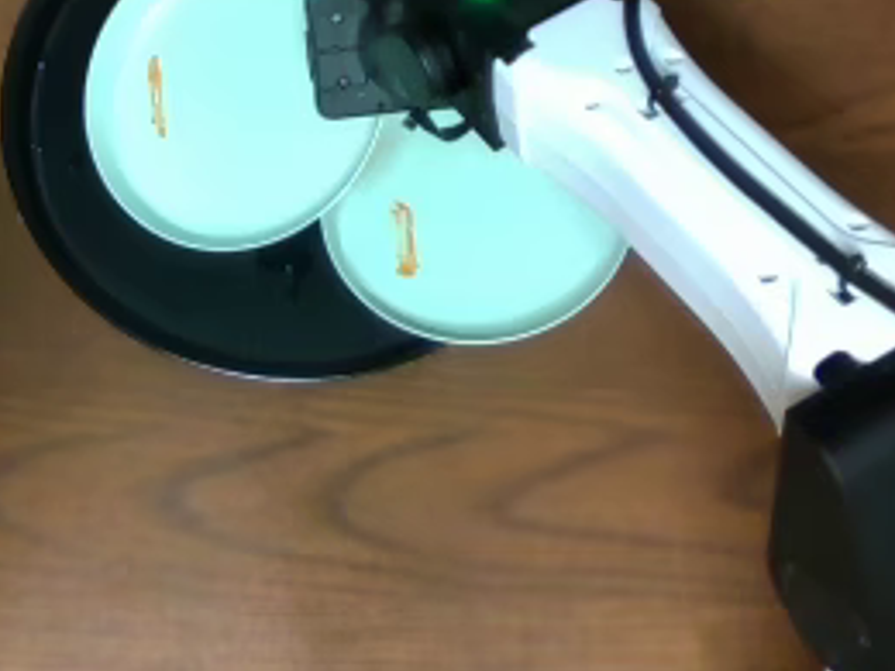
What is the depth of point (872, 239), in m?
0.497
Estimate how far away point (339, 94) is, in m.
0.777
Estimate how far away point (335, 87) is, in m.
0.776
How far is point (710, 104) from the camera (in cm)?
54.4
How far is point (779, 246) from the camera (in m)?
0.501
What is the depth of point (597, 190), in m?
0.573
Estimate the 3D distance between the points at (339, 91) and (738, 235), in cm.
29.9
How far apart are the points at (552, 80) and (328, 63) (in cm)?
22.3
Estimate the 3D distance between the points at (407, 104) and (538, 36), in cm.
20.4
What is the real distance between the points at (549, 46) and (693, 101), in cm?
5.8
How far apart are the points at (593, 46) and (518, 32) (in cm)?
2.8
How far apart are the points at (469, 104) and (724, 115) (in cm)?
11.1
